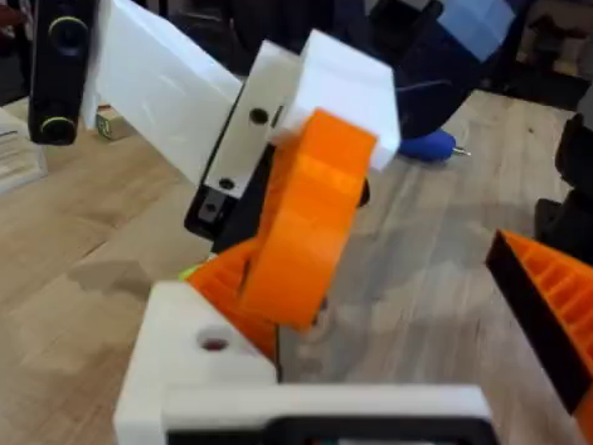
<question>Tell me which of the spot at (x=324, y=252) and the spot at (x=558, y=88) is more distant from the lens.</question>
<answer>My answer is the spot at (x=558, y=88).</answer>
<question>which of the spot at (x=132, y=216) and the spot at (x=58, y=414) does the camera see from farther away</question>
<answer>The spot at (x=132, y=216) is farther.</answer>
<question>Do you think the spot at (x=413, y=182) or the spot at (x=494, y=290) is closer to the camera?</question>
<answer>It's the spot at (x=494, y=290).</answer>
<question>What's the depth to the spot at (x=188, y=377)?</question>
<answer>The camera is 10.9cm from the spot at (x=188, y=377).</answer>
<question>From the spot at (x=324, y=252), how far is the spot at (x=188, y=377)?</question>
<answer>Roughly 4.4cm.</answer>
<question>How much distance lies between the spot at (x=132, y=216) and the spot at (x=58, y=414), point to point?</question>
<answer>I get 21.7cm.</answer>
